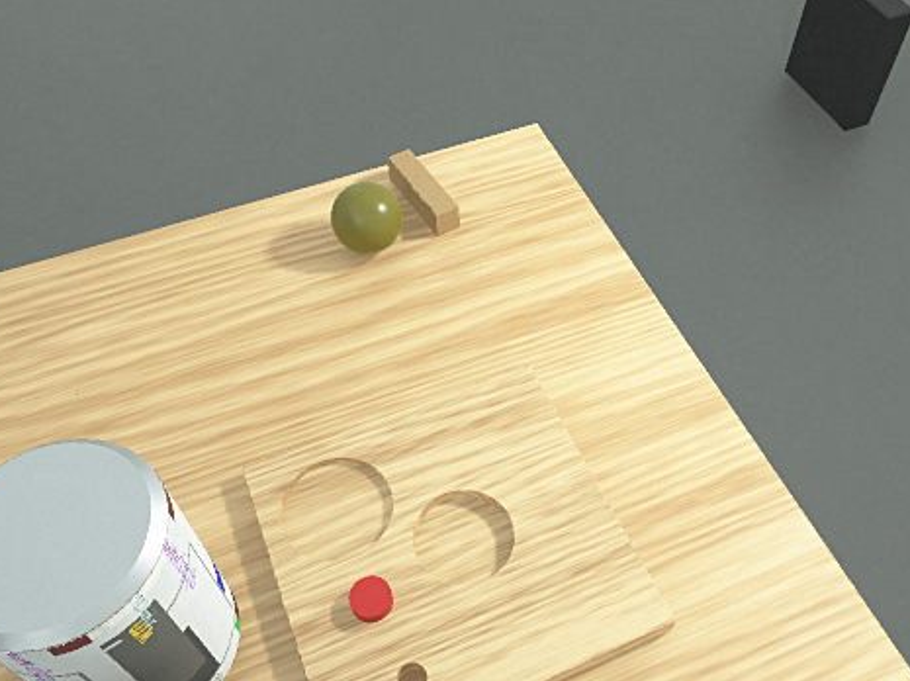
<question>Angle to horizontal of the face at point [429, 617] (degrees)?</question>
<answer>Around 0°.</answer>
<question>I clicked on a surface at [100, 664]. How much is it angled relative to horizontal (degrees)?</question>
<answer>Around 90°.</answer>
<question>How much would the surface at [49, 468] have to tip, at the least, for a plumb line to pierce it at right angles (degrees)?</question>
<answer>Around 0°.</answer>
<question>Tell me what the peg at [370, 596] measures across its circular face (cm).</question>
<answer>Around 2 centimetres.</answer>
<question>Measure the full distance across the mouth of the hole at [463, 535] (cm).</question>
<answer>Around 5 centimetres.</answer>
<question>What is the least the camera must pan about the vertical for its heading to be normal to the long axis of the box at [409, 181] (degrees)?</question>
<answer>Around 59°.</answer>
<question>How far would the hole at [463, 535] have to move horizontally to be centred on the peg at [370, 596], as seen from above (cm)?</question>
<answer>Around 5 centimetres.</answer>
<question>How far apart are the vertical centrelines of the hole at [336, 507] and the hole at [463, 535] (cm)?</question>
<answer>Around 6 centimetres.</answer>
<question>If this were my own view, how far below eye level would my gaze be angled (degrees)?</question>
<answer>Around 53°.</answer>
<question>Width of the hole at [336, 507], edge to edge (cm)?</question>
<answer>Around 5 centimetres.</answer>
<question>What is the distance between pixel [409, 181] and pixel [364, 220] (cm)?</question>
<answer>Around 5 centimetres.</answer>
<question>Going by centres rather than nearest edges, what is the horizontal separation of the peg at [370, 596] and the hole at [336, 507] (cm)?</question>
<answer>Around 5 centimetres.</answer>
